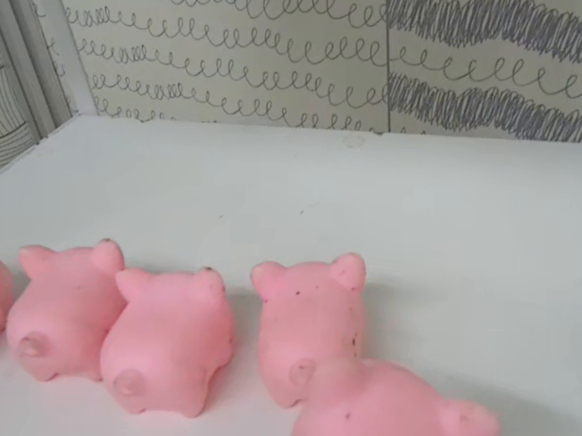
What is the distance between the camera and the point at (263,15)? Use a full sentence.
From where the picture was taken, the point at (263,15) is about 0.483 m away.
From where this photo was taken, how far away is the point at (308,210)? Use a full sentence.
The distance from the camera to the point at (308,210) comes out to 0.250 m.
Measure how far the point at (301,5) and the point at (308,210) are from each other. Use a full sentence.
The point at (301,5) and the point at (308,210) are 0.254 m apart.
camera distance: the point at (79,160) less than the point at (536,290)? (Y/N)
N.
